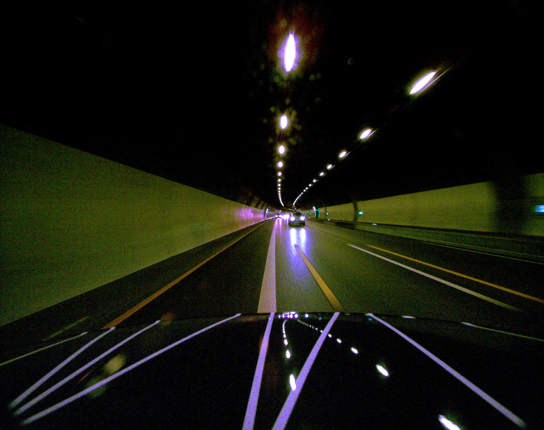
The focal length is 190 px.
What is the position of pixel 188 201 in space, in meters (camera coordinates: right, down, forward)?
(-4.10, -0.78, 9.32)

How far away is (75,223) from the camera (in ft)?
13.5

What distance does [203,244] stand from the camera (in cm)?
1072

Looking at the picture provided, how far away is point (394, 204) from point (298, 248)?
53.5 feet

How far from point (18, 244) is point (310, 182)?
37874mm

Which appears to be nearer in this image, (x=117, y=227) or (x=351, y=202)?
(x=117, y=227)

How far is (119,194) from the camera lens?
5193 millimetres

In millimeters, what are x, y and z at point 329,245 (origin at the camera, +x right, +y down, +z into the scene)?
(2813, 1407, 9537)

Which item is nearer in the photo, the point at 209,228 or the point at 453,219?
the point at 209,228

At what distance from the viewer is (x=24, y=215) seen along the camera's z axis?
10.7ft

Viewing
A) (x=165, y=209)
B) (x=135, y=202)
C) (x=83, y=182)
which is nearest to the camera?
(x=83, y=182)

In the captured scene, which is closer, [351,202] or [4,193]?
[4,193]

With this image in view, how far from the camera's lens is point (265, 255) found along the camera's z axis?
794 cm

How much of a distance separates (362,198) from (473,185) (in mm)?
15345

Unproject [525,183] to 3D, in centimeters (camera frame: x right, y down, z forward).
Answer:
(1254, -165, 951)

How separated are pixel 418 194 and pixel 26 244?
21615mm

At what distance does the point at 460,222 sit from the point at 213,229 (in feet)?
54.7

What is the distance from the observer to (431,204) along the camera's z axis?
15362 mm

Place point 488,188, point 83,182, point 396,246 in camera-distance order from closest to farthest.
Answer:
point 83,182
point 396,246
point 488,188

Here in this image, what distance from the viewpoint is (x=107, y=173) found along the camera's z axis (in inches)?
185

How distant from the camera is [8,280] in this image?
3026 millimetres

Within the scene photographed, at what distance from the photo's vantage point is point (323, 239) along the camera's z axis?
11.6m

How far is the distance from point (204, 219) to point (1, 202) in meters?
8.54
